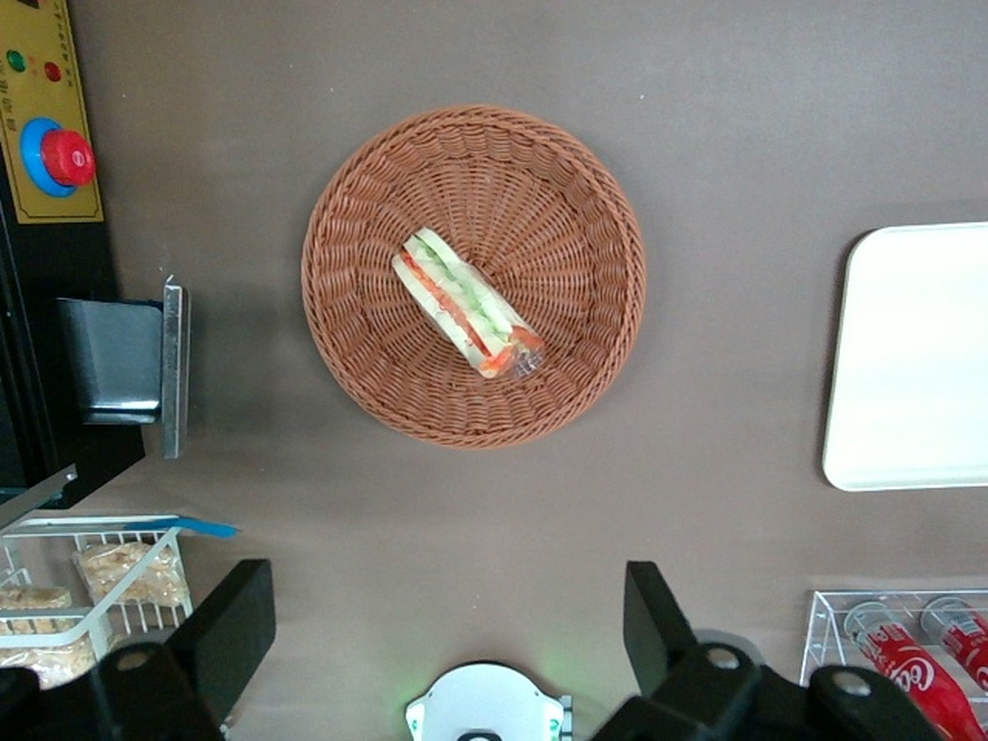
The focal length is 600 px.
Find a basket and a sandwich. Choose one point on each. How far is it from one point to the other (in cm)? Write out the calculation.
Basket: pixel (357, 232), depth ~ 53.7 cm
Sandwich: pixel (465, 303), depth ~ 47.3 cm
Gap in the image plane ~ 12.4 cm
Depth gap = 53.7 - 47.3 = 6.4 cm
Distance = sqrt(gap in the image plane**2 + depth gap**2) = sqrt(12.4**2 + 6.4**2) = 14.0 cm
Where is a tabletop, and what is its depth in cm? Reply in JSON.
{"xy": [741, 139], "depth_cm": 52.1}
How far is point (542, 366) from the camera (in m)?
0.577
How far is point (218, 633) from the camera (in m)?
0.119
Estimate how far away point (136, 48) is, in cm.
50.8
